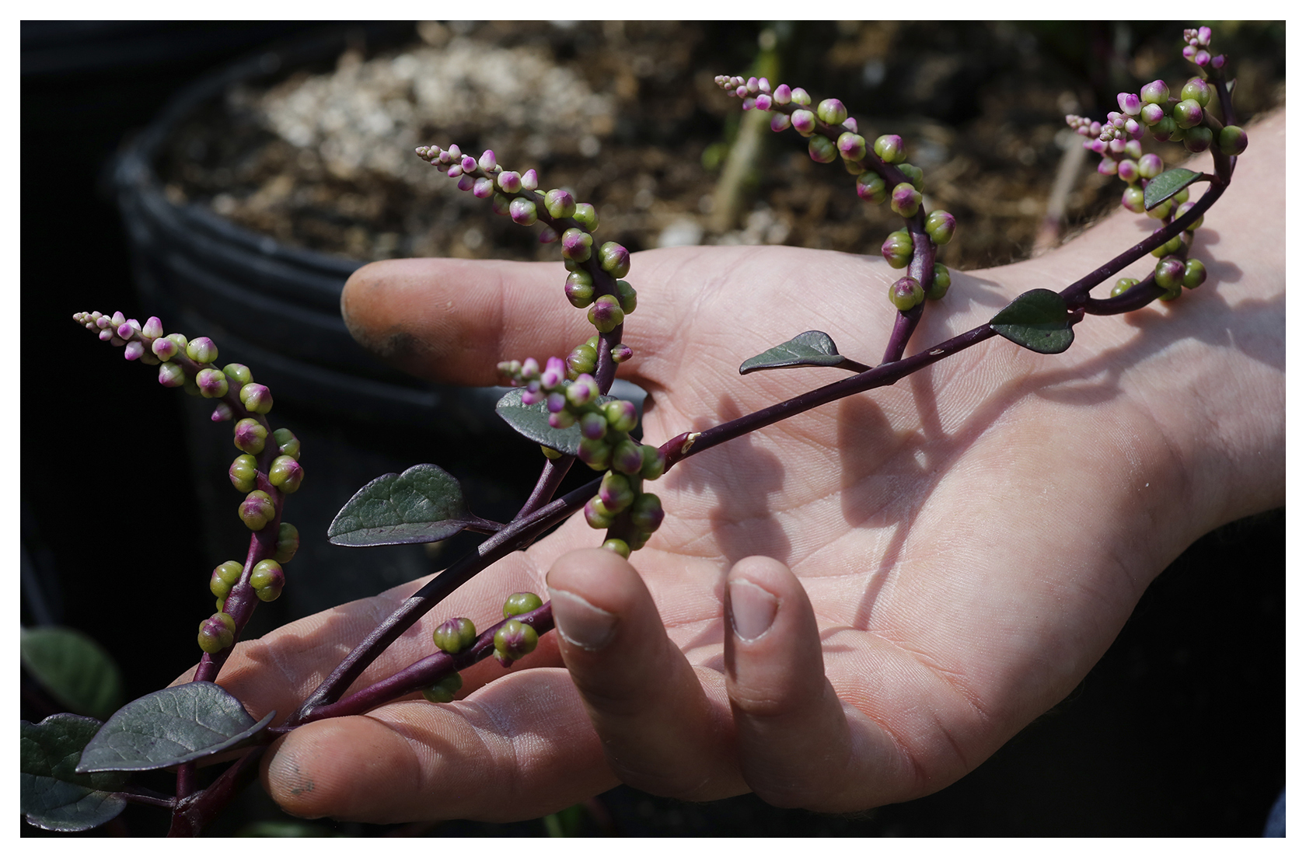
<question>Straight-line distance, the black plastic pot at 299,364 to the cluster of flower buds at 249,437?</question>
<answer>11.7 cm.</answer>
<question>Find which of the malabar spinach plant at 570,430 and the black plastic pot at 299,364 lies farther from the camera.</question>
<answer>The black plastic pot.</answer>
